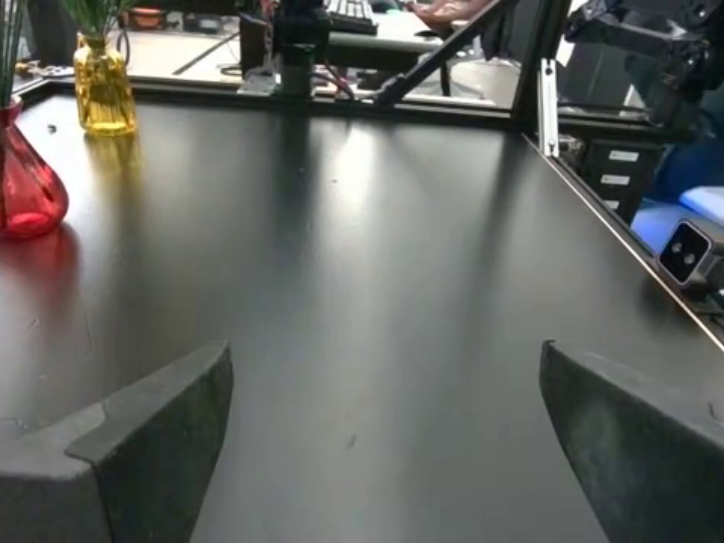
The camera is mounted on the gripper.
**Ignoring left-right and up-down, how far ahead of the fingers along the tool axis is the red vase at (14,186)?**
0.28 m.

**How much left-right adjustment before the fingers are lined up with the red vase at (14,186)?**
Left by 0.27 m.

